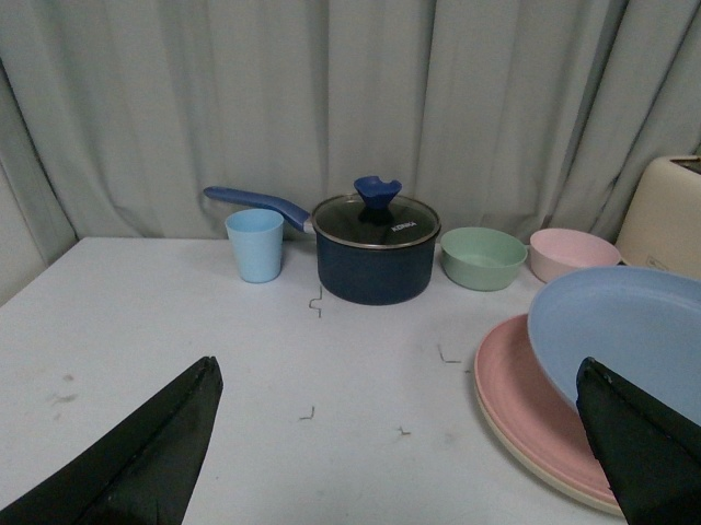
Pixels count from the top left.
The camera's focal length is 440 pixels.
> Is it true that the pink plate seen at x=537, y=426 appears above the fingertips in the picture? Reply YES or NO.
NO
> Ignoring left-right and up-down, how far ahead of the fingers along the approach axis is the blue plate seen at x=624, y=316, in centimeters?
About 26.5 cm
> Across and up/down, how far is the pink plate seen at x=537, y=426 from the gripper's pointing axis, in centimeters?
Right by 15.7 cm; down by 24.4 cm
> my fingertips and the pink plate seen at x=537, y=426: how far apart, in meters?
About 0.345 m
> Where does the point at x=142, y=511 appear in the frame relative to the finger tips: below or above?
Below
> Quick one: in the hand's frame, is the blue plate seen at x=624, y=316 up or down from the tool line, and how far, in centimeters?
Down by 18.2 cm
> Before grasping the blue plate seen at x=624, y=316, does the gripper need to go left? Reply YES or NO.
NO
